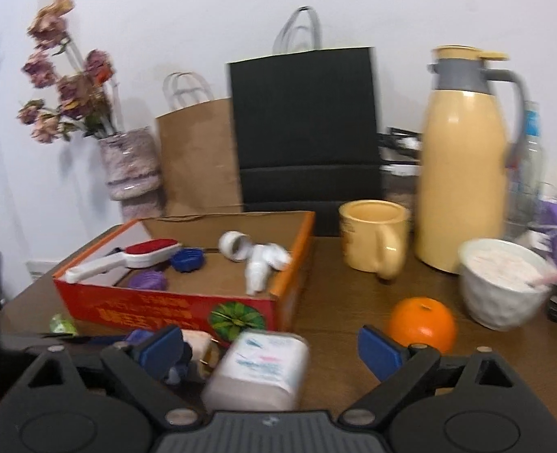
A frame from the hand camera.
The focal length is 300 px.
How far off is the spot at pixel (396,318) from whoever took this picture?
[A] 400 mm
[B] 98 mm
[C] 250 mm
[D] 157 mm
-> C
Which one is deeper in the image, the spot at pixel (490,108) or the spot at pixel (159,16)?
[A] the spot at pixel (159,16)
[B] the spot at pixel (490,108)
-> A
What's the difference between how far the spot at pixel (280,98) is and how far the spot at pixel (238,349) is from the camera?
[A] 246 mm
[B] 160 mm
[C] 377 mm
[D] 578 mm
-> A
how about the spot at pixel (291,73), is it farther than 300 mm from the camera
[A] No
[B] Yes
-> B
